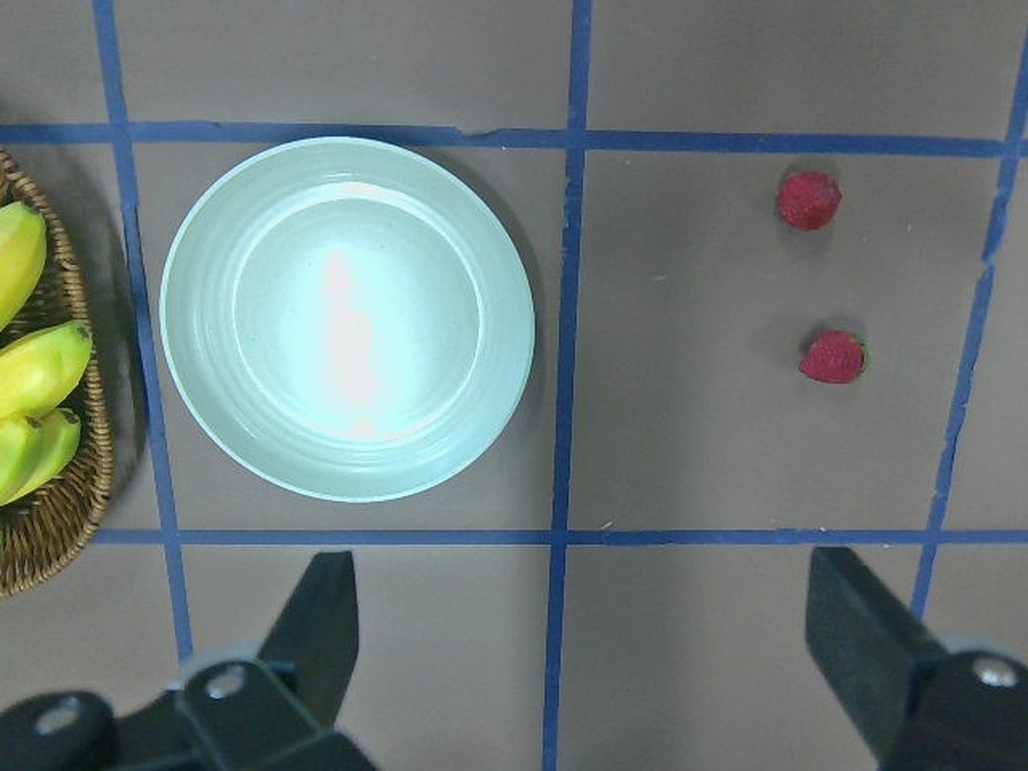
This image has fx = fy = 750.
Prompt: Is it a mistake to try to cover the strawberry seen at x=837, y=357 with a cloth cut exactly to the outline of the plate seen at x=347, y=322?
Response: No.

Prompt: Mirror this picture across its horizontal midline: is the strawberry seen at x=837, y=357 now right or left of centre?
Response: Right.

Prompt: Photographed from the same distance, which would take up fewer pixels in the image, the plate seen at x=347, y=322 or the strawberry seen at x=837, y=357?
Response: The strawberry.

